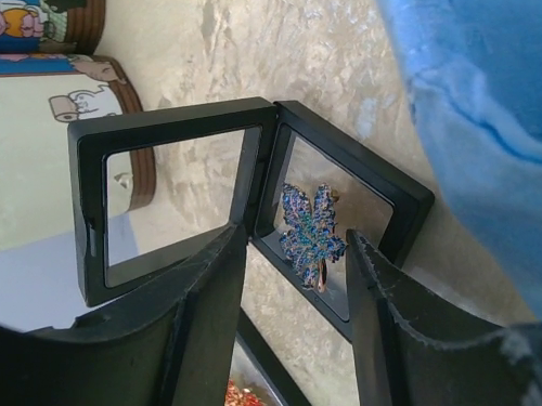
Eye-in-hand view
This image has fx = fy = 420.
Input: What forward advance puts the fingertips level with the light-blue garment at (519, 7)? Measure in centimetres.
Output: Around 1.4 cm to go.
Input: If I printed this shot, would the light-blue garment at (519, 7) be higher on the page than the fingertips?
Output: Yes.
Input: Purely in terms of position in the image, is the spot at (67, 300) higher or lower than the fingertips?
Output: The spot at (67, 300) is lower in the image.
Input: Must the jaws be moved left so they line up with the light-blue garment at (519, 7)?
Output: no
